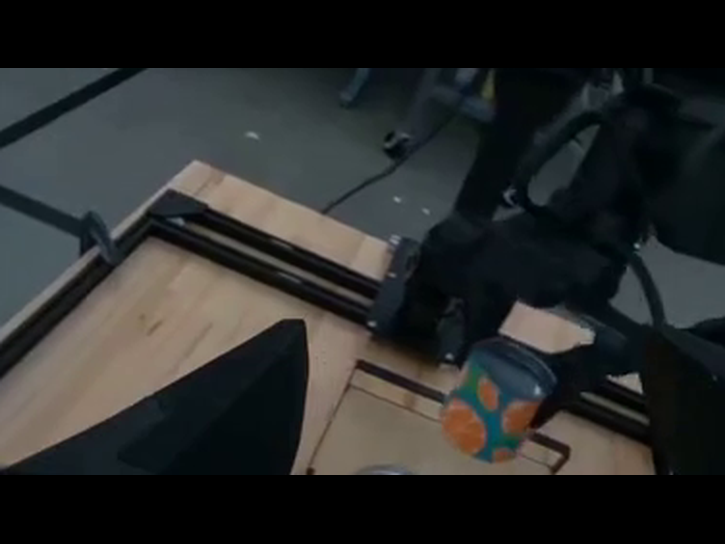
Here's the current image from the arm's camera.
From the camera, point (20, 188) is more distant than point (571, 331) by 43 inches.
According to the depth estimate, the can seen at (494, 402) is 16 inches from the camera.
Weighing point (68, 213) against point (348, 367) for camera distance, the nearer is point (348, 367).
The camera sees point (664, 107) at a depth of 12 inches.
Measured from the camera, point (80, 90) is 99 inches away.
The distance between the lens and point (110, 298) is 29 inches.
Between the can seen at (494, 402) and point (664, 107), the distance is 8 inches.
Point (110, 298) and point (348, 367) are 11 inches apart.
